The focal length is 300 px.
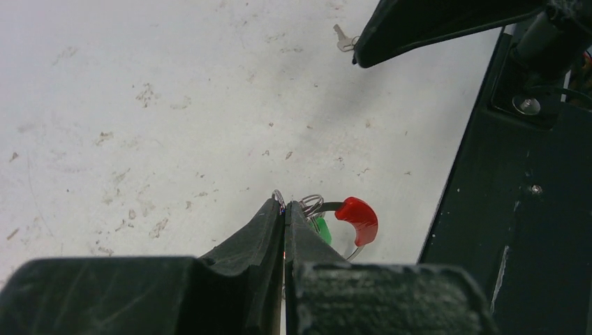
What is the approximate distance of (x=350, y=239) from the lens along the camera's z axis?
28.1 centimetres

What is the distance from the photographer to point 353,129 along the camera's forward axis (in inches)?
13.26

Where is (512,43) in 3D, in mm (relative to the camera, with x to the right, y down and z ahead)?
(279, -164, 383)

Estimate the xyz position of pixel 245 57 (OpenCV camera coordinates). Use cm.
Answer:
(-6.3, -14.7, 39.0)

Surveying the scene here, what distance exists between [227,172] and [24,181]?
214mm

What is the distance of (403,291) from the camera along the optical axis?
3.2cm

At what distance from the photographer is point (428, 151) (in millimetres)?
323

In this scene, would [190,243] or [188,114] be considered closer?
[190,243]

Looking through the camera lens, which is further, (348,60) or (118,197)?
(348,60)

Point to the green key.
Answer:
(322,227)

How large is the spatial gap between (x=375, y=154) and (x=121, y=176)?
26.8 cm

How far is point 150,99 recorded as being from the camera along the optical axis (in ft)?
1.181

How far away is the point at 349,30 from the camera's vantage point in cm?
41.1

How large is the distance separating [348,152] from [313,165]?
0.040 m

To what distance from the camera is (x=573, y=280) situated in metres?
0.261

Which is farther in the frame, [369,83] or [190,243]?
[369,83]

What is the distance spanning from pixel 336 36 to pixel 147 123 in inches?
10.47

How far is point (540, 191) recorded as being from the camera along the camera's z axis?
29.8 centimetres
